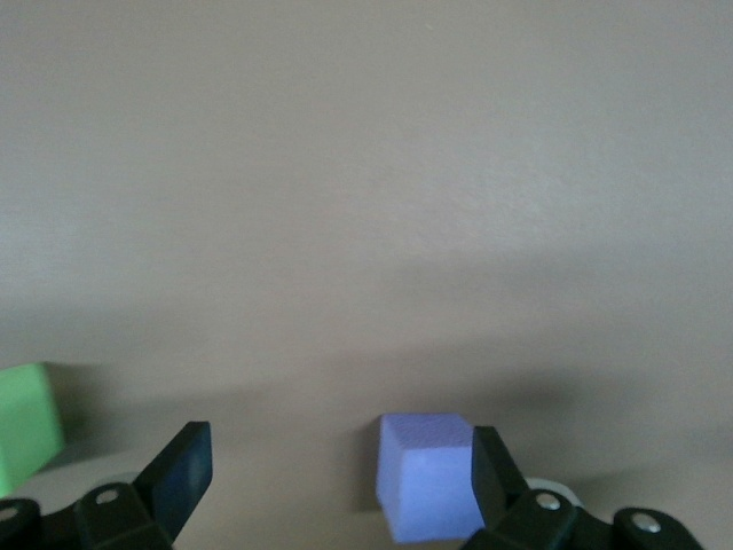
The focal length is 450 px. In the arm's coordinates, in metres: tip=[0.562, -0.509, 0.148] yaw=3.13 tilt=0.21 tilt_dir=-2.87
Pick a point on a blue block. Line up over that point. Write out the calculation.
Blue block: pixel (424, 474)
Going straight down, the gripper lands at: (312, 361)
Error right in the image ≈ 0.064 m
Error up in the image ≈ -0.062 m
Image right, in the arm's axes = (cos(yaw), sin(yaw)) = (cos(3.13), sin(3.13)) = (-1.000, 0.012)
Image up, in the arm's axes = (-sin(yaw), cos(yaw)) = (-0.012, -1.000)
Move = error right × image right + error up × image up = 0.064 × (-1.000, 0.012) + (-0.062) × (-0.012, -1.000) = (-0.063, 0.063) m
New position = tip + move = (0.562, -0.509) + (-0.063, 0.063) = (0.499, -0.446) m
Distance to move = √((-0.063)² + 0.063²) = 0.089 m
Lined up already (within 0.02 m)? 0.089 ≥ 0.02, so no
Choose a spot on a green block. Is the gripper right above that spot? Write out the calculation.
Green block: pixel (31, 440)
Going straight down, the gripper lands at: (312, 361)
Error right in the image ≈ -0.169 m
Error up in the image ≈ -0.032 m
Image right, in the arm's axes = (cos(yaw), sin(yaw)) = (cos(3.13), sin(3.13)) = (-1.000, 0.012)
Image up, in the arm's axes = (-sin(yaw), cos(yaw)) = (-0.012, -1.000)
Move = error right × image right + error up × image up = -0.169 × (-1.000, 0.012) + (-0.032) × (-0.012, -1.000) = (0.169, 0.030) m
New position = tip + move = (0.562, -0.509) + (0.169, 0.030) = (0.731, -0.479) m
Distance to move = √(0.169² + 0.030²) = 0.172 m
Lined up (within 0.02 m)? 0.172 ≥ 0.02, so no
